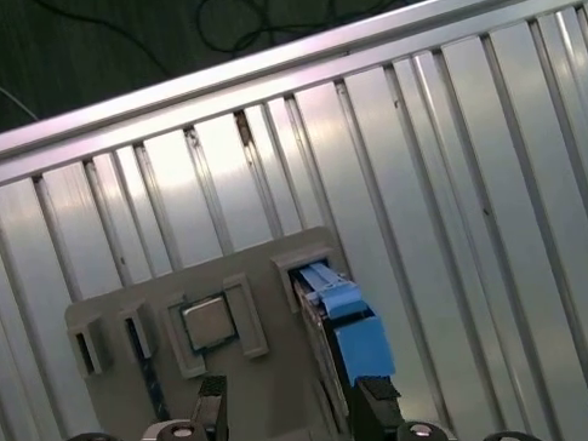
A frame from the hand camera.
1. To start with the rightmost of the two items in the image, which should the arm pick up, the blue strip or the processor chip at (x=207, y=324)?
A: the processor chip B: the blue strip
B
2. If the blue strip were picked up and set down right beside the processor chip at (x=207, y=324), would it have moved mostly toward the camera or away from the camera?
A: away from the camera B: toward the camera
A
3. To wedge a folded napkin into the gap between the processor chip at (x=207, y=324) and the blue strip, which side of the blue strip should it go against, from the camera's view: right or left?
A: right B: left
B
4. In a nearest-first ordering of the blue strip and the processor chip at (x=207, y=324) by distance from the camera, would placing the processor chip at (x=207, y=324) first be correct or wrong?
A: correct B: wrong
B
